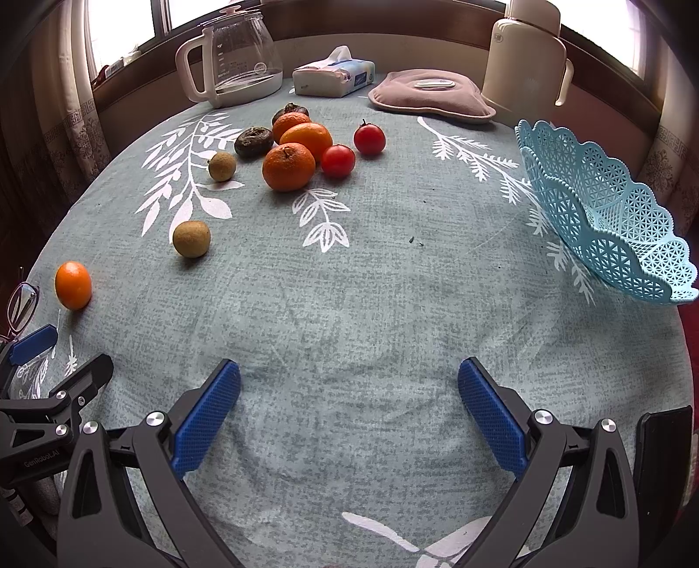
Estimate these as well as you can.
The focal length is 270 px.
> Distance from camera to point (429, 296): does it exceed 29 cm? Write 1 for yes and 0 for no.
0
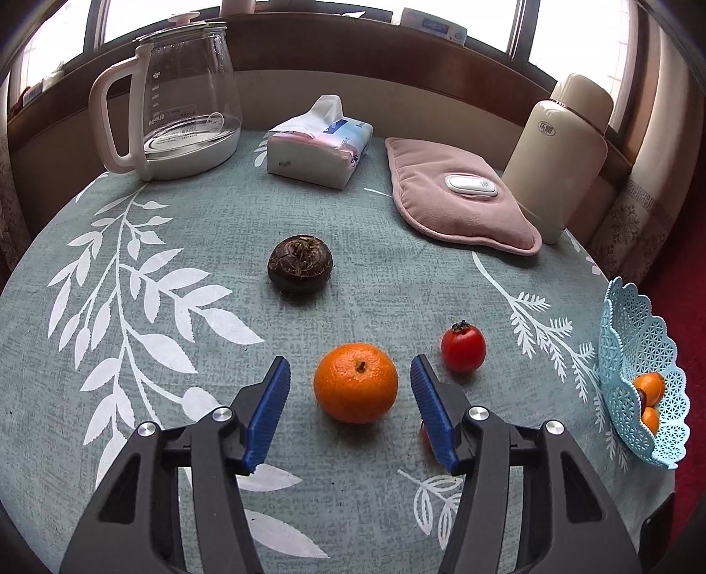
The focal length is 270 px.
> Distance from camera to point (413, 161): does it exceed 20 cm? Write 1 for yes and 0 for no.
1
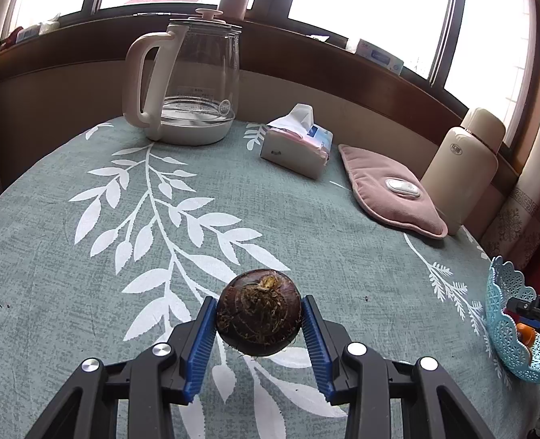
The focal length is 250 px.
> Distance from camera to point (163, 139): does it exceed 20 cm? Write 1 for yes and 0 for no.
1
